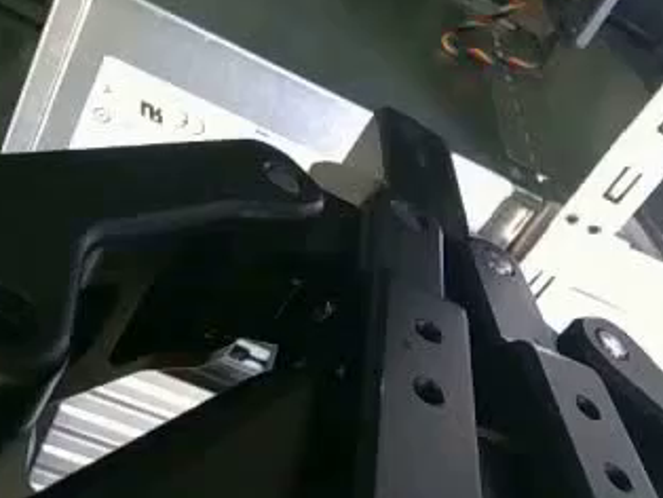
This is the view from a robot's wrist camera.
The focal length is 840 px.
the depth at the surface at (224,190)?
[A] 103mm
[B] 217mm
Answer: A
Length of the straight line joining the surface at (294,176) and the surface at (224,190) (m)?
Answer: 0.016m
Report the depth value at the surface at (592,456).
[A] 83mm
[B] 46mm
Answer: A
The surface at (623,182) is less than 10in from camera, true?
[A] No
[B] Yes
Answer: B
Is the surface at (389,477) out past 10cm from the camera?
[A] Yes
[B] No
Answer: B
